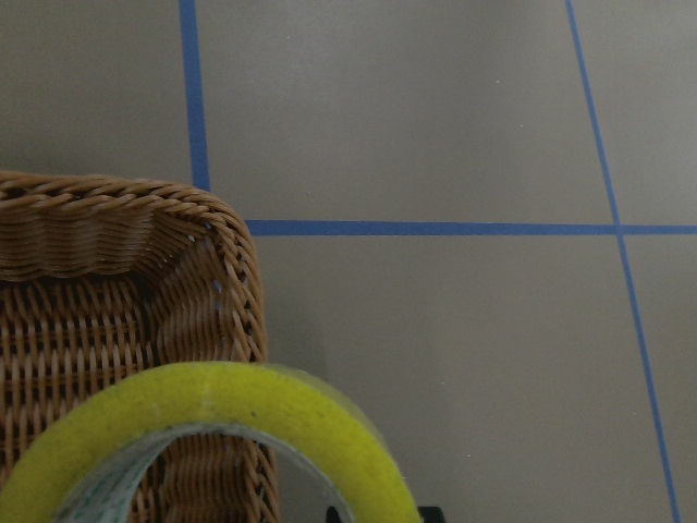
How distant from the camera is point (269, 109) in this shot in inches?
13.00

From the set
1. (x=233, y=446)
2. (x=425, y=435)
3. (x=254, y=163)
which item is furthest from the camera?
(x=425, y=435)

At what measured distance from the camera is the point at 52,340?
0.248 metres

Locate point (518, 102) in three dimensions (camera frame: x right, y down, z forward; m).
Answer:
(0.149, -0.141, 0.443)

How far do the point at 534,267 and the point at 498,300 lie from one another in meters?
0.051

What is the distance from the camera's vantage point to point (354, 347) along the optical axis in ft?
1.081

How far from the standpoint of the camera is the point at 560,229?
0.441 metres

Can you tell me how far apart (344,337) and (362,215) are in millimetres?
85

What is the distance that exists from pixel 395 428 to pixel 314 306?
9.8 centimetres

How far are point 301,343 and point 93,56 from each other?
0.671 ft

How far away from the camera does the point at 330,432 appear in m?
0.108

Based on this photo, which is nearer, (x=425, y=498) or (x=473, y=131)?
(x=425, y=498)

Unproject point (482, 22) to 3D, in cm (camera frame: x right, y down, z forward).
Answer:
(11.7, -21.0, 43.8)

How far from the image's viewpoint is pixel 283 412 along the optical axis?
107mm

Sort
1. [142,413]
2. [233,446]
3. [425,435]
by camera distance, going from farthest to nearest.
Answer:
[425,435] → [233,446] → [142,413]

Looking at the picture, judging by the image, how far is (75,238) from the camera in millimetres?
230

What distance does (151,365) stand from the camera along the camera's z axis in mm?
265

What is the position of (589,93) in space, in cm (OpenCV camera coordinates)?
(23.4, -16.6, 49.1)

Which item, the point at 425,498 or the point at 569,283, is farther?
the point at 569,283

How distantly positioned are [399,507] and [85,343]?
0.201 metres

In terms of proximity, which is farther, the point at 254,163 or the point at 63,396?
the point at 254,163

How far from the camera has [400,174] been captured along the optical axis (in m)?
0.370

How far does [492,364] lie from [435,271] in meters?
0.084
